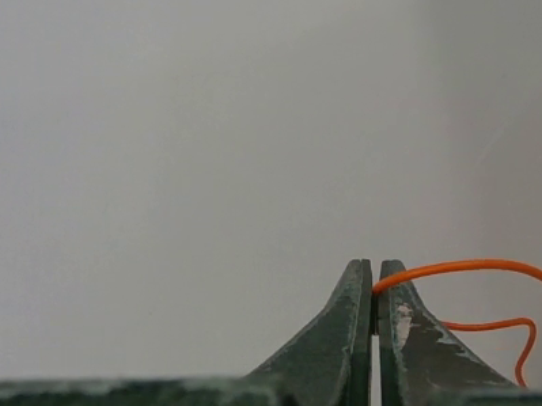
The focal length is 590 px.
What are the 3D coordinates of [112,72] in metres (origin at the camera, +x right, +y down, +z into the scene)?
(-0.109, -0.092, 0.440)

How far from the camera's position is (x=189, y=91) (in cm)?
45.8

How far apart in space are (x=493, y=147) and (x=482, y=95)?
0.172ft

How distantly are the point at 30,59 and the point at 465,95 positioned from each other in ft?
1.170

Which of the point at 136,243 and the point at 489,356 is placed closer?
the point at 136,243

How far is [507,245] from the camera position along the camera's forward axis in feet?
1.868

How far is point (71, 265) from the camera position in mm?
448

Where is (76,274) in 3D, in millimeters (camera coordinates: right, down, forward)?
(-134, 51, 450)

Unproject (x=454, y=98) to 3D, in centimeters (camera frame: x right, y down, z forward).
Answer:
(17.2, -9.9, 53.1)

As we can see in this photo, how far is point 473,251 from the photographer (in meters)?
0.557

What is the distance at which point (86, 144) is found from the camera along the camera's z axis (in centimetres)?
44.1

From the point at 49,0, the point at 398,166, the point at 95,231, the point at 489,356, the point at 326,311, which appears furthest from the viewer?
the point at 489,356

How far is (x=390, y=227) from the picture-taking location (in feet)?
1.725

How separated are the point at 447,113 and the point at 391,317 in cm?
46.4

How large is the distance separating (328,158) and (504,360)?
0.294m

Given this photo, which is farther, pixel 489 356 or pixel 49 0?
pixel 489 356

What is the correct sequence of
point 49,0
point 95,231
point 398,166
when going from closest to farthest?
point 49,0
point 95,231
point 398,166

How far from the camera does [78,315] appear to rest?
1.490 feet

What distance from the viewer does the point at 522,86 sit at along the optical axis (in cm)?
55.3

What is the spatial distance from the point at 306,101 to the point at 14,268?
0.797ft

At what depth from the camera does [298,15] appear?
476mm

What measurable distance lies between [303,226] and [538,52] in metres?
0.301
